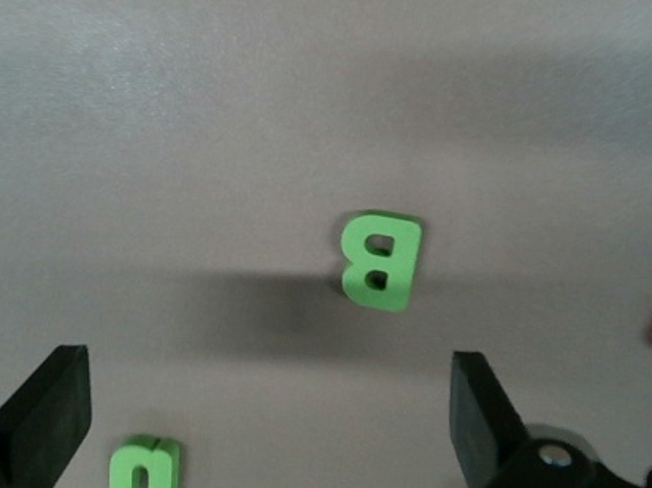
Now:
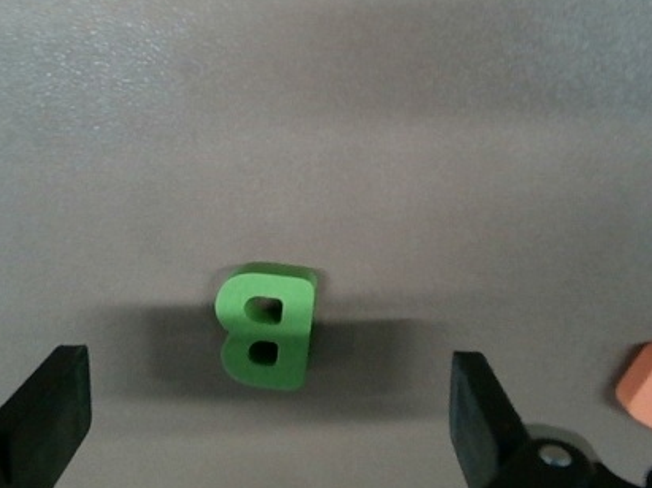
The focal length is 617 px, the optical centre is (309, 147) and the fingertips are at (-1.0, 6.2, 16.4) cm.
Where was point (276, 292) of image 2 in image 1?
[390, 231]
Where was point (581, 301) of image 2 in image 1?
[631, 262]
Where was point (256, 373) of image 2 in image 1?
[369, 295]
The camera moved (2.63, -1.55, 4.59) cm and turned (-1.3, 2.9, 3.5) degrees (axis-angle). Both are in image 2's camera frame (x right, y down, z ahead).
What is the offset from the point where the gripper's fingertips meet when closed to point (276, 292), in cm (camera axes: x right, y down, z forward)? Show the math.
Match in image 1: (390, 231)
Lens distortion: small
With the camera's turn undone = (390, 231) rotated by (1.3, -2.9, -3.5) degrees = (363, 212)
Disparity in x = 363 - 276 = 87 px
Pixels from centre = 363 - 309 = 54 px
Depth = (focal length * move right - pixels from centre * move ahead) / disparity = (617 * 2.63 - 54 * 4.59) / 87 = (1622.71 - 247.86) / 87 = 1374.85 / 87 = 15.8 cm
Right of the camera = (x - centre x) * depth / focal length = (276 - 309) * 15.8 / 617 = -0.8 cm
Down from the camera = (y - centre y) * depth / focal length = (292 - 147) * 15.8 / 617 = 3.7 cm
From the fingertips = (right, down, depth) - fingertips = (-0.8, 3.7, 15.8) - (-1.0, 6.2, 16.4) = (0.2, -2.5, -0.6) cm
Between the fingers? no
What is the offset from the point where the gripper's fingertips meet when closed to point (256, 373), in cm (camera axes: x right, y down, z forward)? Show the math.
Match in image 1: (369, 295)
Lens distortion: small
With the camera's turn undone = (369, 295) rotated by (1.3, -2.9, -3.5) degrees = (346, 277)
Disparity in y = 277 - 373 = -96 px
Pixels from centre = 277 - 147 = 130 px
Depth = (focal length * move down - pixels from centre * move ahead) / disparity = (617 * (-1.55) - 130 * 4.59) / (-96) = (-956.35 - 596.7) / (-96) = -1553.05 / (-96) = 16.2 cm
Right of the camera = (x - centre x) * depth / focal length = (256 - 309) * 16.2 / 617 = -1.4 cm
Down from the camera = (y - centre y) * depth / focal length = (373 - 147) * 16.2 / 617 = 5.9 cm
From the fingertips = (right, down, depth) - fingertips = (-1.4, 5.9, 16.2) - (-1.0, 6.2, 16.4) = (-0.4, -0.3, -0.2) cm
Between the fingers? yes
